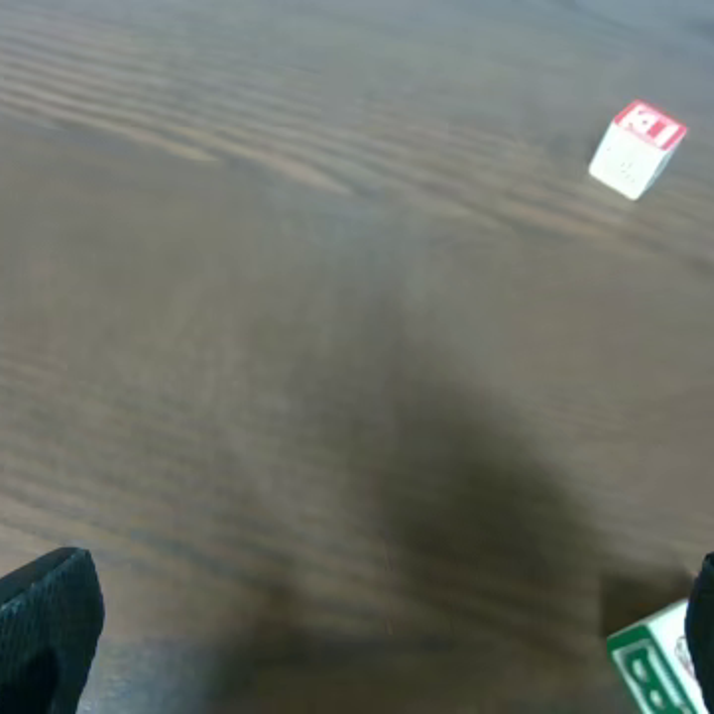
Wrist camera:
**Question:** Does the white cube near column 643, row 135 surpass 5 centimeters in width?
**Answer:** Nope

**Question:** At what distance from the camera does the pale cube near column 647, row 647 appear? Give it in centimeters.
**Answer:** 17.5

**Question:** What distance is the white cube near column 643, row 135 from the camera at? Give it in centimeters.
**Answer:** 30.4

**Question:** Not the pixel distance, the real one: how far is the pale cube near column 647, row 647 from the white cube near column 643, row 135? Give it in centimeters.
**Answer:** 23.0

